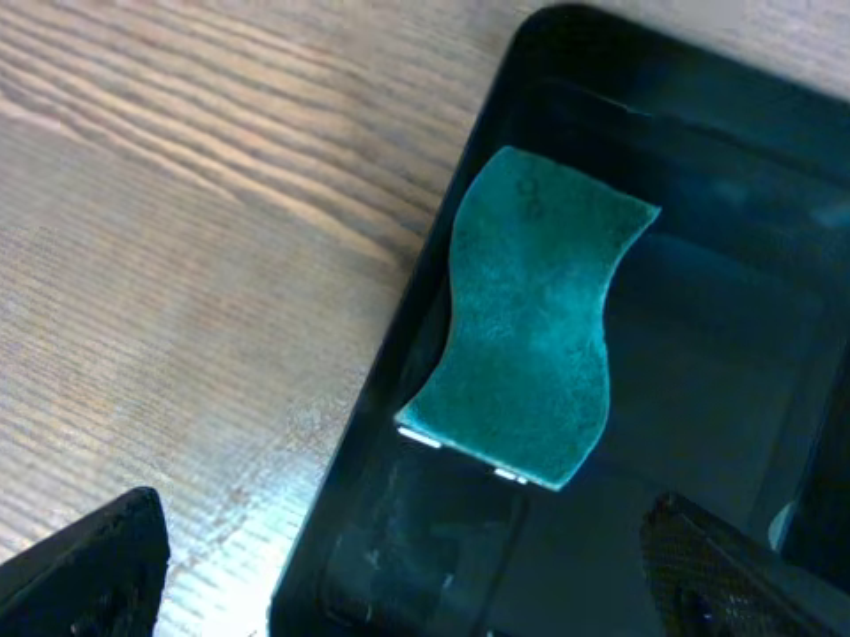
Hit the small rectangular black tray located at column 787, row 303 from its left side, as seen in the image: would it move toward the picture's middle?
no

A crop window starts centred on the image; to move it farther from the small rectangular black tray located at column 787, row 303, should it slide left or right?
left

